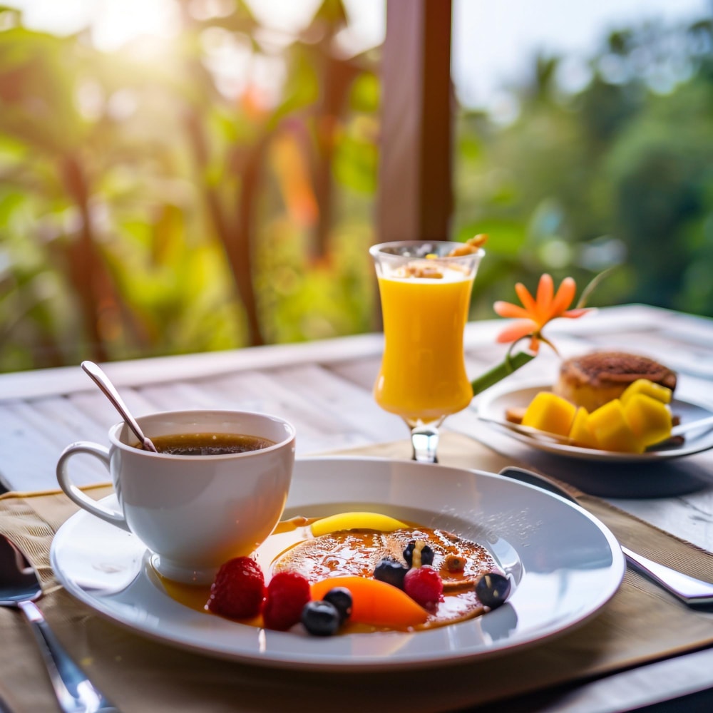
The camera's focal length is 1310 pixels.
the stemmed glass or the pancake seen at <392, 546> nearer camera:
pancake
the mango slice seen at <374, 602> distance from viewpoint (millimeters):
607
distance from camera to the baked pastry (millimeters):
933
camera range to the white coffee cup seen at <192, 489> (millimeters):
629
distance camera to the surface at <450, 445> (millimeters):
891
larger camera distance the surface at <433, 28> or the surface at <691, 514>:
surface at <433, 28>
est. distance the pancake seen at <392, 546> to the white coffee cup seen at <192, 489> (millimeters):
119
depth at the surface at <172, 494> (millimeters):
629
